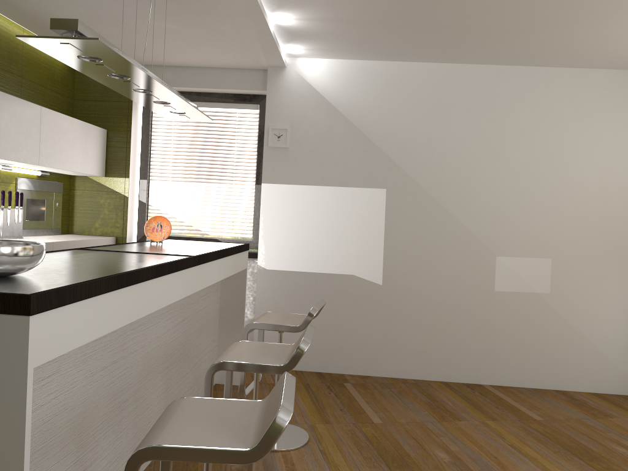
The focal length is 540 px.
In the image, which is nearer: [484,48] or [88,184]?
[484,48]

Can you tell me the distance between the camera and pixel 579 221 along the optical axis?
4633 mm

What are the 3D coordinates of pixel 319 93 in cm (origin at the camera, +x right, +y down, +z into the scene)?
(5, -124, 475)

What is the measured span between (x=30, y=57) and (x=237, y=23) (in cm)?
183

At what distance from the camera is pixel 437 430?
11.9 feet

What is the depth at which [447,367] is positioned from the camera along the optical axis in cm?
475

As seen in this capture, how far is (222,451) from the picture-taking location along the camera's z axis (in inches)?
56.9

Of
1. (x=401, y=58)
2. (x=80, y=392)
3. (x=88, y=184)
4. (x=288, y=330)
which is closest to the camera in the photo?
(x=80, y=392)

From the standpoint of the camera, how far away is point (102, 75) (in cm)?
258

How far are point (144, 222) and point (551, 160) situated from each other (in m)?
3.71

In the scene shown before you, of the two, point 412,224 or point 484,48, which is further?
point 412,224

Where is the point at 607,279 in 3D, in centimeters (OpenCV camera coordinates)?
(250, 38, 463)

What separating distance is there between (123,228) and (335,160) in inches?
80.6

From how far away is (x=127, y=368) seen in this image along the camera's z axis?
2554 mm

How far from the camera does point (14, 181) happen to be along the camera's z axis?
421 centimetres

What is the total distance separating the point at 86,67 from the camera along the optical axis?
245 centimetres

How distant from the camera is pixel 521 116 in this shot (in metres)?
4.64

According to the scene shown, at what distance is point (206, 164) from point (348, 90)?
4.92 feet

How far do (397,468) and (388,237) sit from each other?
2.15 meters

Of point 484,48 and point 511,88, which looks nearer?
point 484,48

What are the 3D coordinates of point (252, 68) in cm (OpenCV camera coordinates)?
(-55, -149, 486)

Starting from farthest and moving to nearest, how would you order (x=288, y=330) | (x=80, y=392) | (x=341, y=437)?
(x=341, y=437)
(x=288, y=330)
(x=80, y=392)

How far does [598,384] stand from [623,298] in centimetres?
77
